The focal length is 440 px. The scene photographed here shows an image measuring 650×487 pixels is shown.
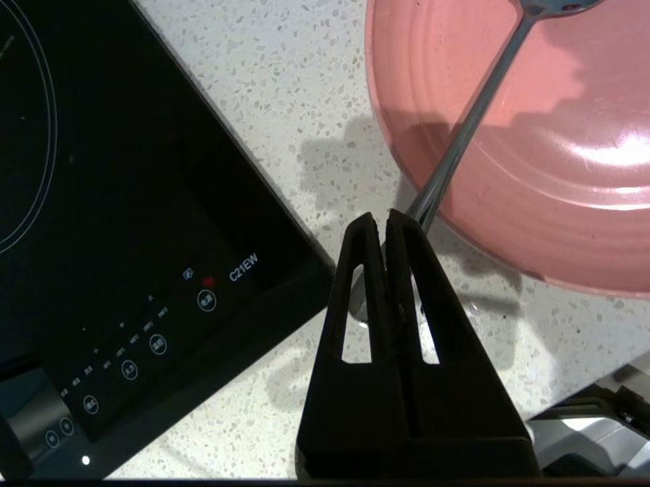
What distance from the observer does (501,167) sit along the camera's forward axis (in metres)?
0.190

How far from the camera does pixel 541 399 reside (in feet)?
0.649

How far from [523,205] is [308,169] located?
10.7 cm

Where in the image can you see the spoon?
[473,115]

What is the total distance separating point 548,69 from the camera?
0.589 feet

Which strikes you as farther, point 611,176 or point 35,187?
point 35,187

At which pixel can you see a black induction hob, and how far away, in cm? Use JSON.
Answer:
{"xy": [81, 203], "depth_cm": 29.5}

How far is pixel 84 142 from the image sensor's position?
0.288 meters

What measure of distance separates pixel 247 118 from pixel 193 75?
44 mm

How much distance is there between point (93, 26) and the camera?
0.278 metres

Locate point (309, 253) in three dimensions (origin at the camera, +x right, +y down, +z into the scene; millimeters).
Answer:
(-8, 5, 230)

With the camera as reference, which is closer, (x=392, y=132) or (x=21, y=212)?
(x=392, y=132)

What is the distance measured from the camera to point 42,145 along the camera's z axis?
30.5 cm

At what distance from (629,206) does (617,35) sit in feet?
0.223

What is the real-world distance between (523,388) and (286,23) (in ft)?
0.712

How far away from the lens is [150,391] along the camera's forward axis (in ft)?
0.921

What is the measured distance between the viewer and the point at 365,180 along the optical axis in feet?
0.722

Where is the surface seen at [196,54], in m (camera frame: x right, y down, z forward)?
(-0.073, -0.108, 0.255)

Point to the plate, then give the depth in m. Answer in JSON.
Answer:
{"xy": [622, 136], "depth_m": 0.172}
